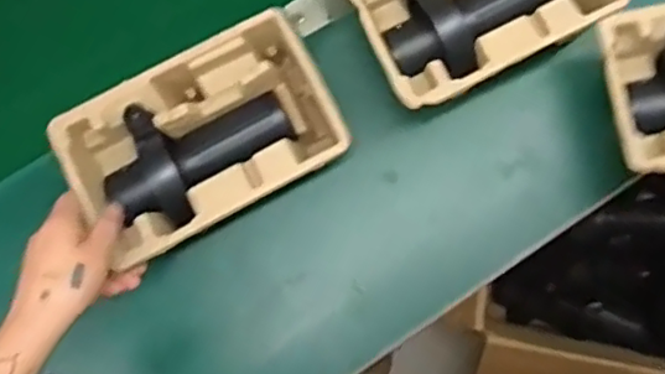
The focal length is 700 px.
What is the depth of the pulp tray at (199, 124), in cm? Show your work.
Edges: (78, 201), (321, 76)
Physical size ~ 24.9 cm
Size in pixels = sqrt((321 - 78)**2 + (201 - 76)**2) = 273 px
Depth = focal length * physical size / size in pixels = 700 * 24.9 / 273 = 63.8 cm
